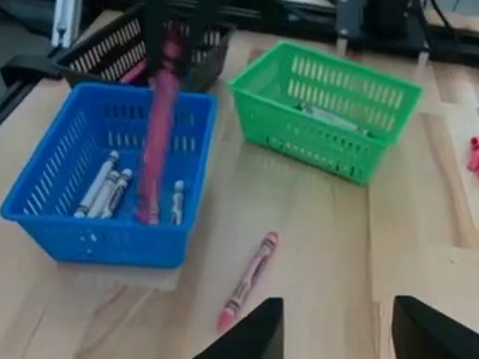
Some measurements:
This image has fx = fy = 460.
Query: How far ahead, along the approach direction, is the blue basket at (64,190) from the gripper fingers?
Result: The blue basket at (64,190) is 0.229 meters ahead.
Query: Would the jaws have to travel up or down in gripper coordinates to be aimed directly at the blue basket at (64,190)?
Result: It's down in the gripper's frame.
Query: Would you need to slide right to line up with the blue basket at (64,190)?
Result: nope
